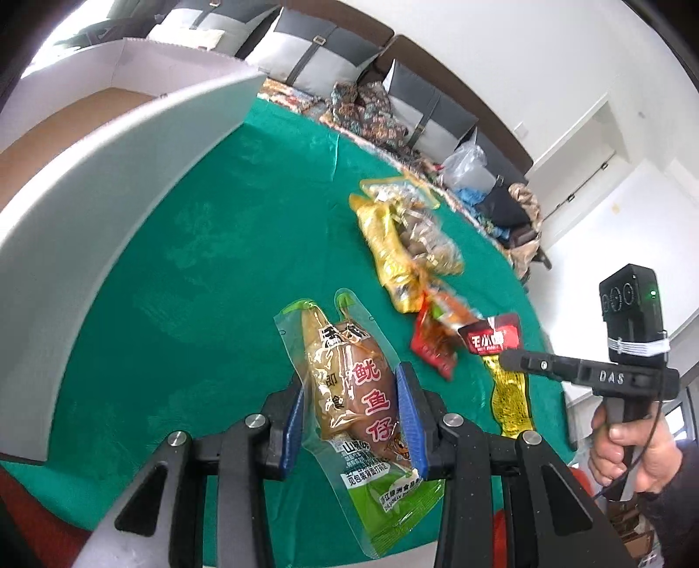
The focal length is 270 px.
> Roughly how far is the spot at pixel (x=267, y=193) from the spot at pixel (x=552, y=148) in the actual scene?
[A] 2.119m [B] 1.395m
A
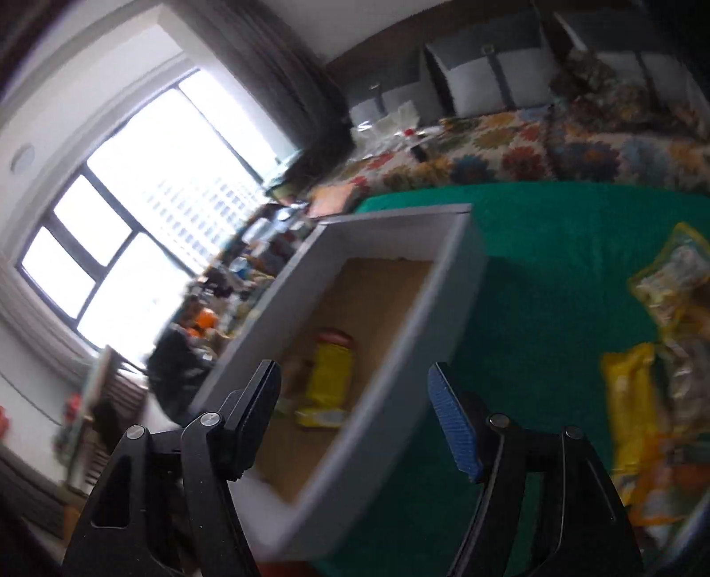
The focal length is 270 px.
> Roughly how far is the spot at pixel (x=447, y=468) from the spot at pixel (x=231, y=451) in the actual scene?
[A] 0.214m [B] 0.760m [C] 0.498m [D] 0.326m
A
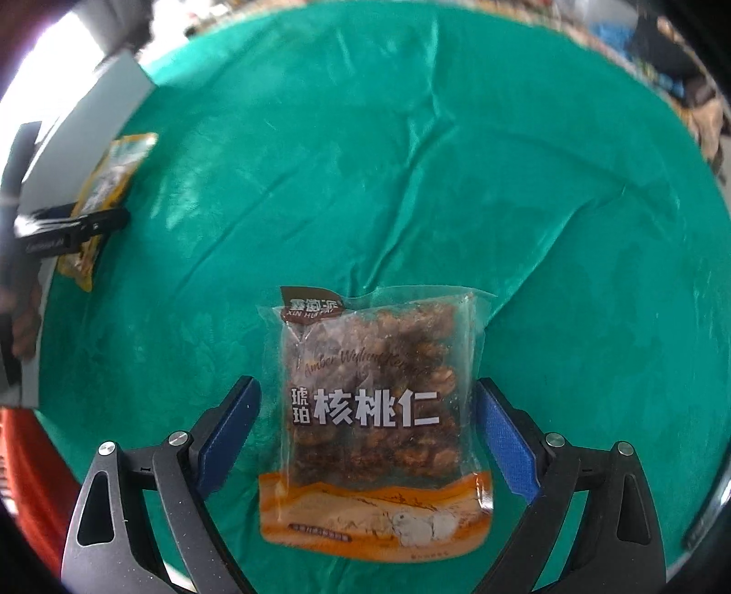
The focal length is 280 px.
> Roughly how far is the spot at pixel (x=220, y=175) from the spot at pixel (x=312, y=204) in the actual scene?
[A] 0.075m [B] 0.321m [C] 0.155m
A
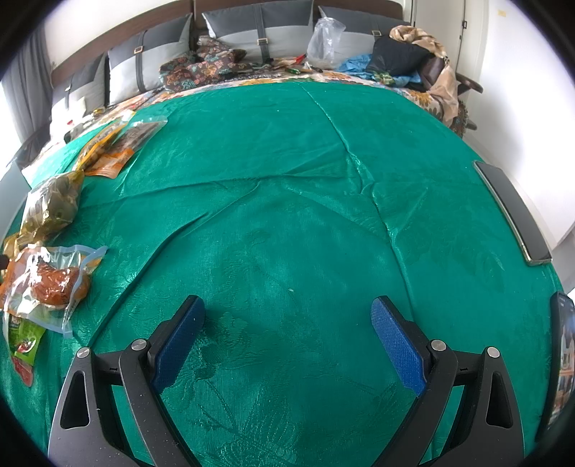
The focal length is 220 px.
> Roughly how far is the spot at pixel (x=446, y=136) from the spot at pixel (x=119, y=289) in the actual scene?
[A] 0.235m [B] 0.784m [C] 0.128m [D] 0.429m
D
